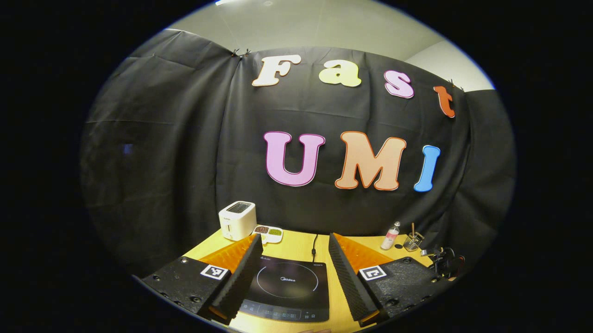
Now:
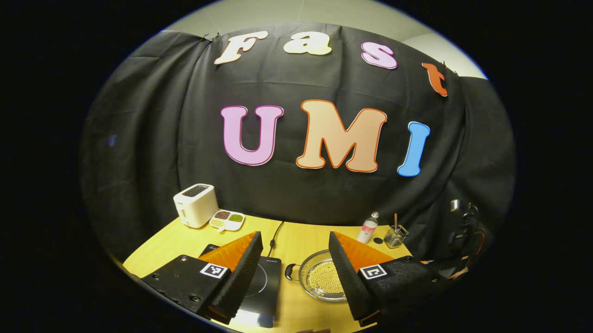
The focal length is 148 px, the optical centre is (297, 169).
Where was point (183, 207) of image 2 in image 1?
[230, 223]
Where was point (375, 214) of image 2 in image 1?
[397, 223]
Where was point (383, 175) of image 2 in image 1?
[403, 191]
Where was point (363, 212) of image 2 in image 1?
[387, 223]
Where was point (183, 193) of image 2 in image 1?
[227, 209]
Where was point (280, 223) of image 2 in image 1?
[315, 235]
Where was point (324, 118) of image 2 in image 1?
[358, 147]
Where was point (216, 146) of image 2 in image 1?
[255, 167]
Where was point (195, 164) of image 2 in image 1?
[235, 183]
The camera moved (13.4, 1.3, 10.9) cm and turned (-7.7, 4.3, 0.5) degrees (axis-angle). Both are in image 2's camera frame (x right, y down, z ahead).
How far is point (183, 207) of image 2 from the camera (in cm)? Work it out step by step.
In image 1: (230, 223)
Lens distortion: too large to triangulate
Depth by eye ~ 45.9 cm
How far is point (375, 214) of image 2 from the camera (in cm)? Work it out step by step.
In image 1: (397, 223)
Lens distortion: too large to triangulate
Depth by eye ~ 50.9 cm
